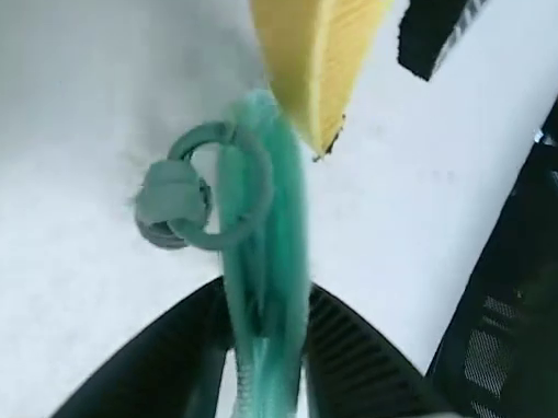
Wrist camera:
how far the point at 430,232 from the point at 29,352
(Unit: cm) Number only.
35
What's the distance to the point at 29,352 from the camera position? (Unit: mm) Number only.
243
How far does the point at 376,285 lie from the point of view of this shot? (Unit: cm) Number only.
43
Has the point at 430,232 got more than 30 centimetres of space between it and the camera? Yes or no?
Yes
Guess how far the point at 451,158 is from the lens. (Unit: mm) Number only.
448
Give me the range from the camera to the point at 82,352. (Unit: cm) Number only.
26
